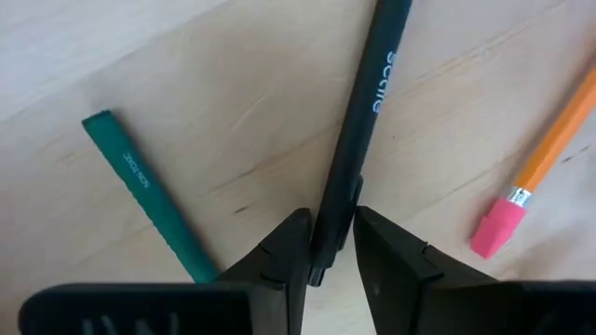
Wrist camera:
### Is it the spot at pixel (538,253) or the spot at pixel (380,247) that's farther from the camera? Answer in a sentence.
Of the spot at pixel (538,253) and the spot at pixel (380,247), the more remote from the camera is the spot at pixel (538,253).

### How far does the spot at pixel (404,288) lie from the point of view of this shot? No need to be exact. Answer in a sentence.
The estimated depth of the spot at pixel (404,288) from the camera is 63 mm.

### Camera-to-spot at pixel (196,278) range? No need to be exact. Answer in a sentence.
The estimated depth of the spot at pixel (196,278) from the camera is 100 mm.

